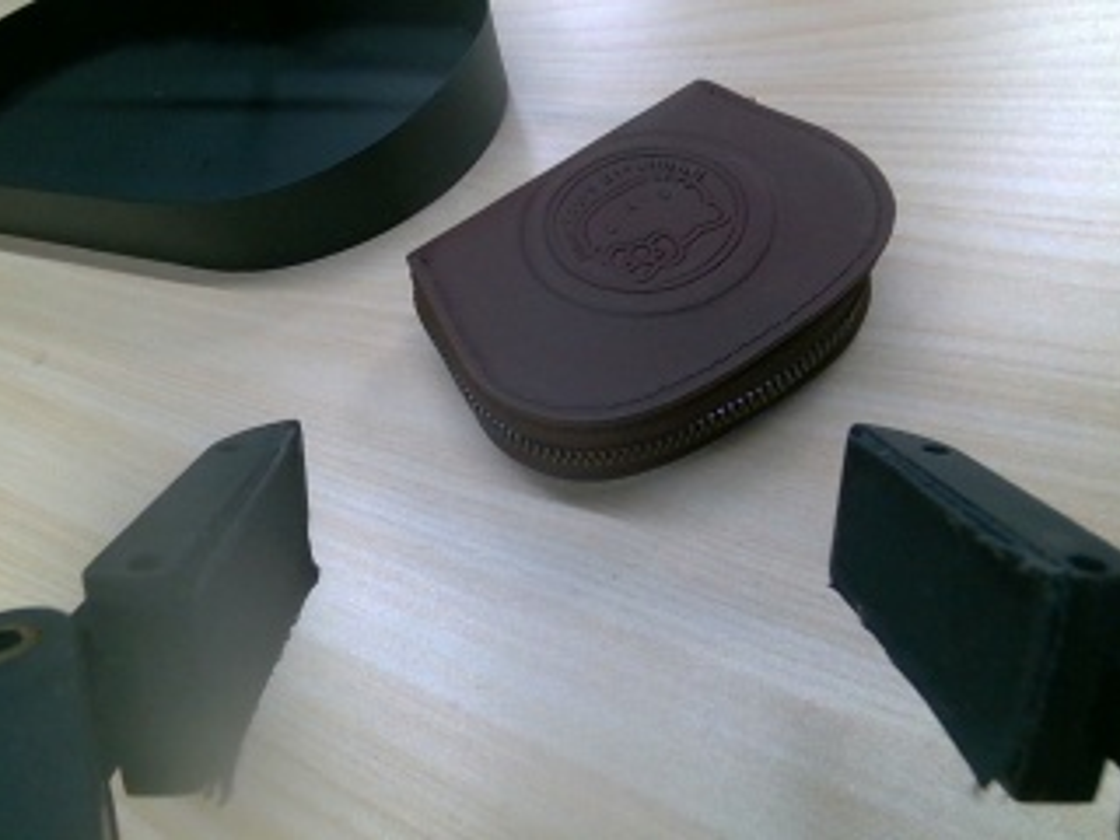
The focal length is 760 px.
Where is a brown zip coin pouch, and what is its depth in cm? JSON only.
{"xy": [645, 292], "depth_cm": 17.1}
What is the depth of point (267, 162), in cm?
29.0
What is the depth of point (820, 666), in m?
0.14
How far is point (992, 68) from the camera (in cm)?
22.7
